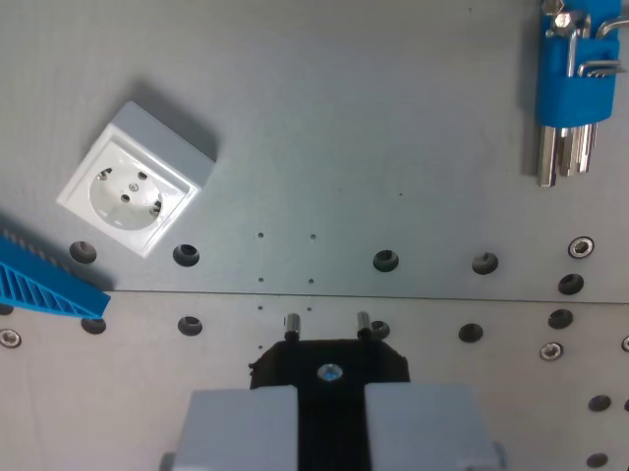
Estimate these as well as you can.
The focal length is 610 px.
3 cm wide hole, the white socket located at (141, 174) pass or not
no
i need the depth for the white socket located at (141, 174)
approx. 35.4 cm
